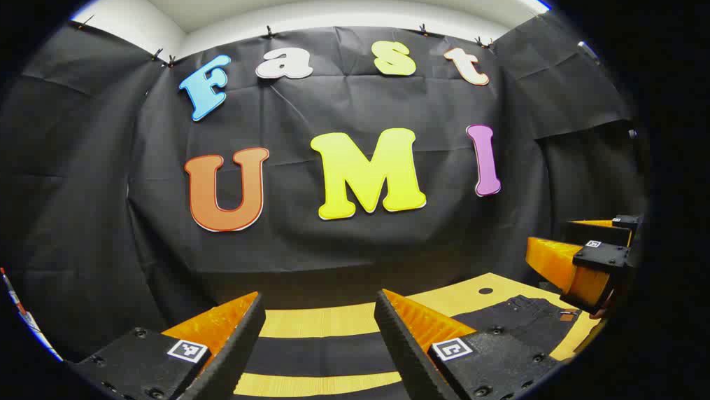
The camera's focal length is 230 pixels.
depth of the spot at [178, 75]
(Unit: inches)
25.5 inches

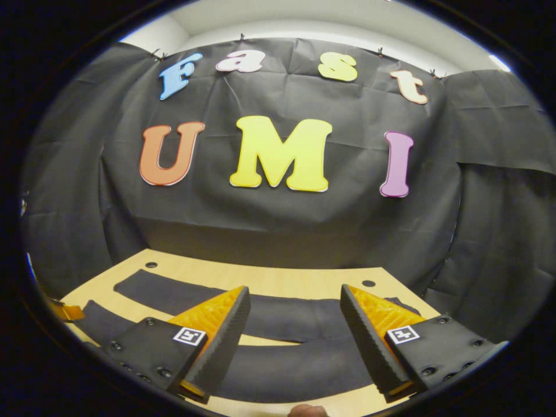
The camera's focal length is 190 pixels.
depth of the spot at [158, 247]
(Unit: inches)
27.8 inches

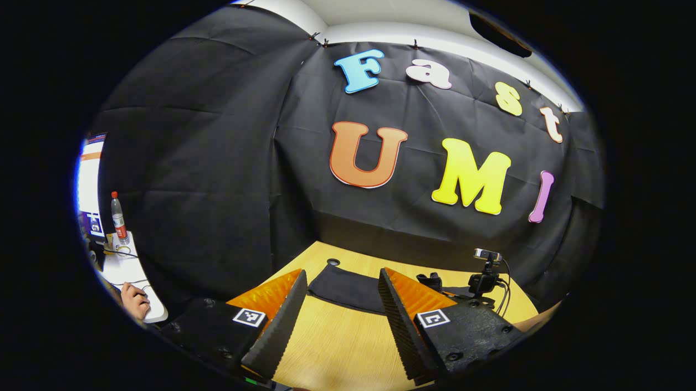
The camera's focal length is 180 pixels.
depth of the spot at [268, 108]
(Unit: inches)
25.9 inches

